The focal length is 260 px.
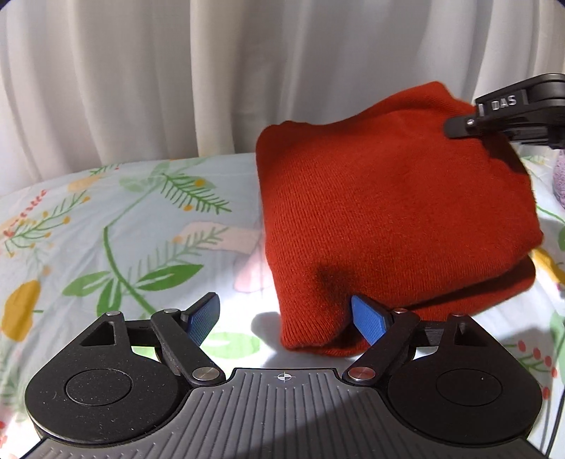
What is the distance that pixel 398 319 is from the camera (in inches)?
3.56

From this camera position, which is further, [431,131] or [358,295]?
[431,131]

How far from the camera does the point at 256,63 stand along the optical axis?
1.090 ft

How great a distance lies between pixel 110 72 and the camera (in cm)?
27.8

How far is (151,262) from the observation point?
227mm

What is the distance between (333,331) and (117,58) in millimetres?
431

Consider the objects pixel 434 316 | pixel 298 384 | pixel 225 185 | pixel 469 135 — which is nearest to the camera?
pixel 298 384

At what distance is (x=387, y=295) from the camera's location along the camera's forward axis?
0.486 ft

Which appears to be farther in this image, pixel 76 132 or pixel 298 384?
pixel 76 132

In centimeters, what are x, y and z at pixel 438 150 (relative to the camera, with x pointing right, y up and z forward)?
(12.8, 7.0, 18.9)

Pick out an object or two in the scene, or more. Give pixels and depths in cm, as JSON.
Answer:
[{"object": "floral sheet", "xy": [124, 230], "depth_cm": 25.8}]

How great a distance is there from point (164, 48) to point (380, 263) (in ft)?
1.267

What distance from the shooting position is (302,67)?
343 millimetres

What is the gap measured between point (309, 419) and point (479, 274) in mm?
156

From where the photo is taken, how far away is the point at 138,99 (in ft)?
1.064

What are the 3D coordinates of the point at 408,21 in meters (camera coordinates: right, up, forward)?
(0.194, 0.334, 0.286)

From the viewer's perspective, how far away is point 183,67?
0.312 meters

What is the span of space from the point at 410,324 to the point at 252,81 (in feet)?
1.266
